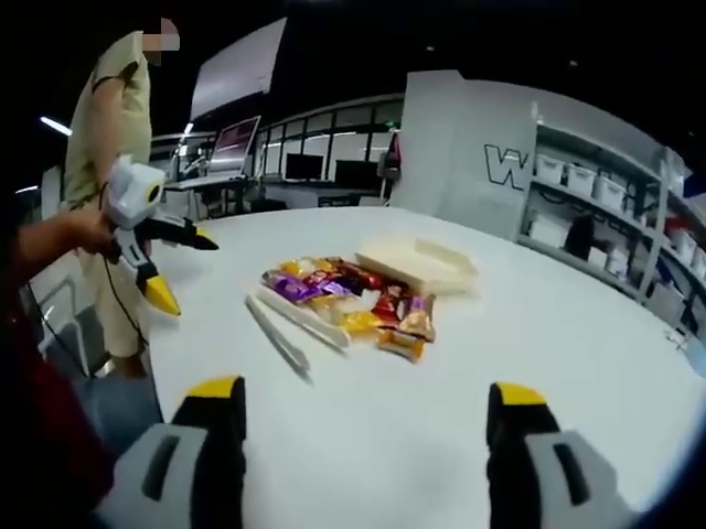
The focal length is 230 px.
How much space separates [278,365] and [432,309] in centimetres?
19.5

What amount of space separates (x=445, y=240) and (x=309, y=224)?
0.401 m

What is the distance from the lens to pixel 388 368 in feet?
0.596

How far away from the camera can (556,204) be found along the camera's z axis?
165.3 cm

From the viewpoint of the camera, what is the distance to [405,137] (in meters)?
2.304

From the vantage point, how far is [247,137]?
66.9 cm

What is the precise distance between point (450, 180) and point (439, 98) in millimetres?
1022

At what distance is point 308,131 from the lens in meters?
3.747

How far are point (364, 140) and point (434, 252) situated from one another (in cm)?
347.5

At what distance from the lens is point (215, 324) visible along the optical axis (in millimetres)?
194

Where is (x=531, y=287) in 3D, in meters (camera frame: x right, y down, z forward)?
(0.364, 0.021, 0.408)

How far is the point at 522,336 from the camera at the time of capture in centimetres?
23.8

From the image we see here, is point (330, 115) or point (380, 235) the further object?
point (330, 115)

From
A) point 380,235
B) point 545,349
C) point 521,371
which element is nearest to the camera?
point 521,371

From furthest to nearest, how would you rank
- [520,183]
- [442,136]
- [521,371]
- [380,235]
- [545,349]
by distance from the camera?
[442,136], [520,183], [380,235], [545,349], [521,371]

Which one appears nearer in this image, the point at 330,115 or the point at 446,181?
the point at 446,181

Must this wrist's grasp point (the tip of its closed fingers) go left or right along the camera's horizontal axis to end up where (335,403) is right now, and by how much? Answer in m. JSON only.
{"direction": "left", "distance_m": 0.031}

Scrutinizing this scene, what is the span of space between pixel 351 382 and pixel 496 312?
0.239 metres

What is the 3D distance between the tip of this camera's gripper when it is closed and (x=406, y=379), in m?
0.057

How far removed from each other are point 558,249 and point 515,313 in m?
1.868

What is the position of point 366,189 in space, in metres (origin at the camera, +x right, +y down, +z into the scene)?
(0.037, -1.161, 2.871)

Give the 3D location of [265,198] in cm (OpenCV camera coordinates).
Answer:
(-112.8, -90.1, 236.4)

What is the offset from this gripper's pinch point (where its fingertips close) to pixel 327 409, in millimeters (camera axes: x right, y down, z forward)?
(-36, 34, 10)

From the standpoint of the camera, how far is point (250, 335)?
0.192m

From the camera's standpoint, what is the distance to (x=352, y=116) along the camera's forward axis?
3.157 meters

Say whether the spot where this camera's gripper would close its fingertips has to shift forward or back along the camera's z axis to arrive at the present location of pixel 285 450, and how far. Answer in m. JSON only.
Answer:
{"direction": "back", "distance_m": 0.025}

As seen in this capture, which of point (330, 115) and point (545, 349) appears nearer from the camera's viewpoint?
point (545, 349)
